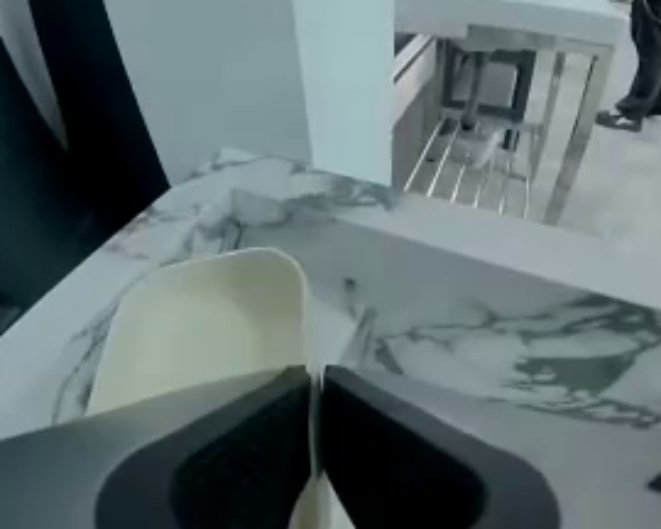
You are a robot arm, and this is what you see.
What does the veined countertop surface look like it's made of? Marble or marble-look stone
Where along the depth axis is the spot at pixel (165, 366), counting from the camera? 14.2 centimeters
Under 6 centimeters from the camera, the spot at pixel (292, 277)? Yes or no? no
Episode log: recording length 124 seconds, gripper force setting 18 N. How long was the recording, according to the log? The recording was 124 seconds long.
I'd like the distance from the camera to the spot located at (182, 331). 14.3 centimeters
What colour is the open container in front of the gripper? Cream
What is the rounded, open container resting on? The marble-patterned surface
